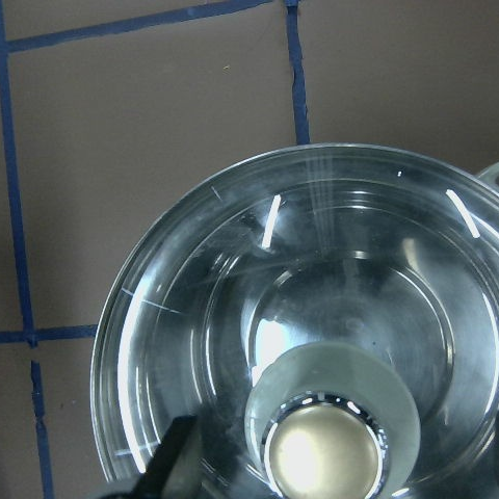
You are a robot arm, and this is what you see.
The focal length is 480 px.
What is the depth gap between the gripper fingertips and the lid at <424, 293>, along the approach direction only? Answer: About 14.8 centimetres
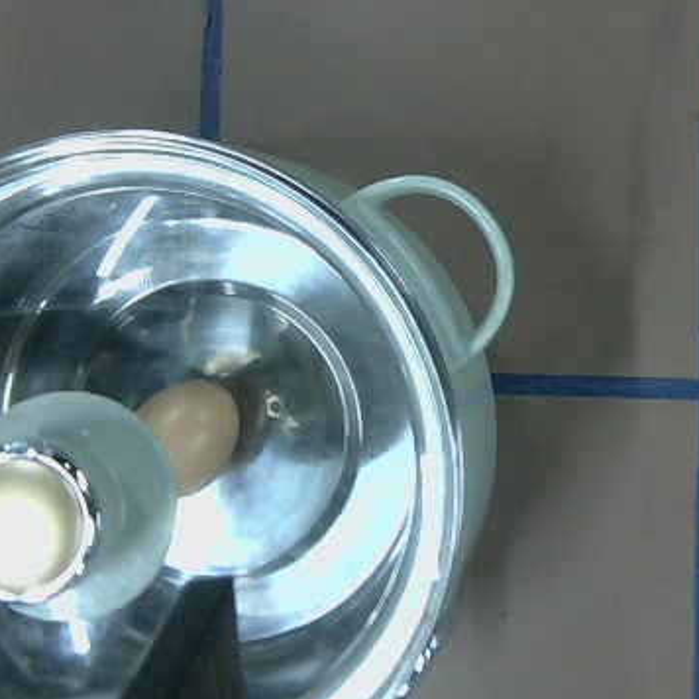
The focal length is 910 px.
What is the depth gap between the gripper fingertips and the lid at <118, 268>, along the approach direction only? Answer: About 23.2 centimetres
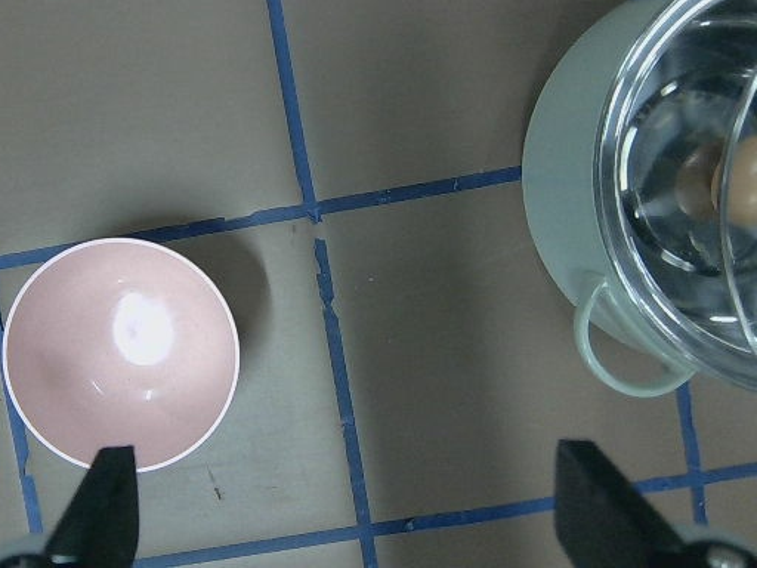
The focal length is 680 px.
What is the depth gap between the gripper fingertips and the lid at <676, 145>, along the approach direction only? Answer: About 26.7 centimetres
